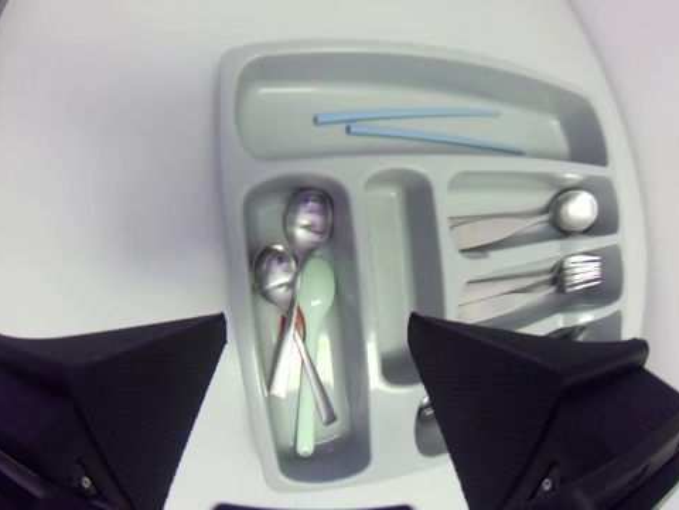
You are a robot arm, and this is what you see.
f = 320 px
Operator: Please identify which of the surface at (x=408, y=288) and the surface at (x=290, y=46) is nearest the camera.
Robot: the surface at (x=290, y=46)
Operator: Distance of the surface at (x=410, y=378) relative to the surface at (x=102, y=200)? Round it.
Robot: approx. 0.23 m
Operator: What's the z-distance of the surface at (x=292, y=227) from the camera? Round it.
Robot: approx. 0.19 m
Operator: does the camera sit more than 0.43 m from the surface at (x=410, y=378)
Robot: no
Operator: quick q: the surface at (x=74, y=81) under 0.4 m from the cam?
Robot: yes
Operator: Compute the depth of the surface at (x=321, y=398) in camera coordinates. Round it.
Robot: approx. 0.20 m
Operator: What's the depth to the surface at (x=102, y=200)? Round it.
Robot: approx. 0.17 m
